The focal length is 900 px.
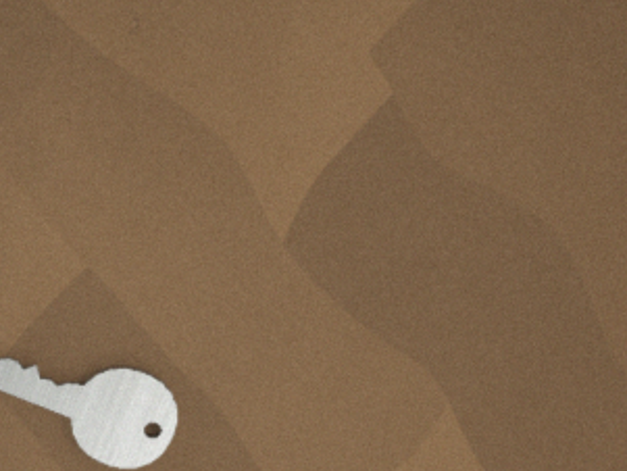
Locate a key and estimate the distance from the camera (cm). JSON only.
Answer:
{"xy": [98, 407], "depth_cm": 18.4}

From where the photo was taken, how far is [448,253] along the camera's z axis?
198 millimetres

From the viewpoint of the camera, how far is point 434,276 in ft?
0.648

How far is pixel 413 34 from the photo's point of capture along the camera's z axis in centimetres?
18.9

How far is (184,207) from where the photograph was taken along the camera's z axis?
185 millimetres
